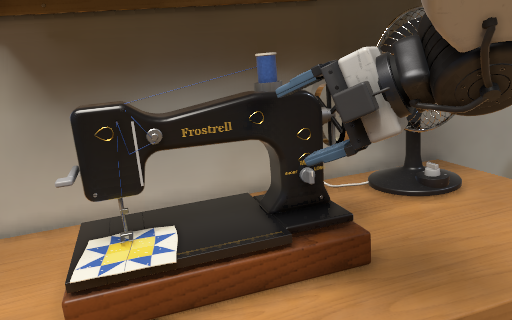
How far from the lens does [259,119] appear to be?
61.8cm

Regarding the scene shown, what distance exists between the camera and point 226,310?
21.56 inches

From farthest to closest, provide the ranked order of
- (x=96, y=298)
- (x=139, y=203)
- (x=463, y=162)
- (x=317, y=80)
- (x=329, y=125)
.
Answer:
(x=463, y=162) > (x=139, y=203) > (x=329, y=125) > (x=96, y=298) > (x=317, y=80)

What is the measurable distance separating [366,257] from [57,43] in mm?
720

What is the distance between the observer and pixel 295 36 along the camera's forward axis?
3.240ft

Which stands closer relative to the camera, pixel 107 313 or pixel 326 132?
pixel 107 313

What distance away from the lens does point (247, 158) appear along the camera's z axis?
101.1 centimetres

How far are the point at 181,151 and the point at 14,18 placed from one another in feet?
1.39

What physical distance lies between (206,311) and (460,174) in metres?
0.76

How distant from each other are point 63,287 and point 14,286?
89mm

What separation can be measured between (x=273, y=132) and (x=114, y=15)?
0.47m

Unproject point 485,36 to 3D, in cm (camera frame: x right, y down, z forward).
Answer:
(17.8, -9.6, 31.9)

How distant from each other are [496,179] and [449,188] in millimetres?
158

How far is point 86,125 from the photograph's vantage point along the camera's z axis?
0.55 metres

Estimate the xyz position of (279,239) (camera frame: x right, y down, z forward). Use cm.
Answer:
(3.3, 11.2, 58.1)

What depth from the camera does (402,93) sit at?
40.8 centimetres

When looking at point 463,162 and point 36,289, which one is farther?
point 463,162

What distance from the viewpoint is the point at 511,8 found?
30.8 centimetres

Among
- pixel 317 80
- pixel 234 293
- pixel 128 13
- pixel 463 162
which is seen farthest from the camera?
pixel 463 162

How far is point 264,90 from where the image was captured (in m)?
0.63

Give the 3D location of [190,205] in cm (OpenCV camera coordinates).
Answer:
(-11.8, 8.2, 74.5)

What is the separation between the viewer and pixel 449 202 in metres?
0.85

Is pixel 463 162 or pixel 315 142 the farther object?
pixel 463 162
